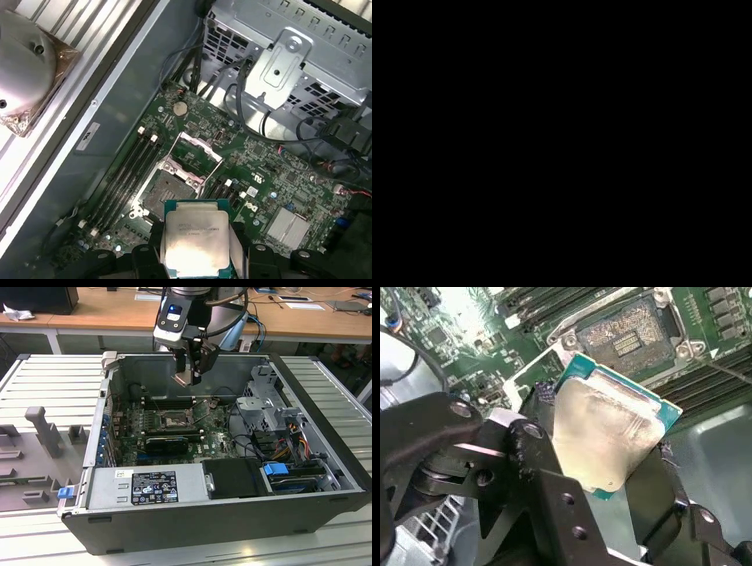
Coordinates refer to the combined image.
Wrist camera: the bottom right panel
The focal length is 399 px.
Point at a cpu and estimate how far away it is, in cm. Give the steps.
Location: (603, 431)
Endpoints: (553, 403), (645, 456)
Size in the image = √((645 - 553)² + (456 - 403)²) = 106 px
Physical size ≈ 4.1 cm
Distance from the camera = focal length × physical size / size in the image = 399 × 4.1 / 106 = 15.4 cm
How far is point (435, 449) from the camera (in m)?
0.092
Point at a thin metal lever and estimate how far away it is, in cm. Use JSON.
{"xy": [735, 373], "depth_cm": 30.0}
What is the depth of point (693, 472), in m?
0.297
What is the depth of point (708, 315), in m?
0.282
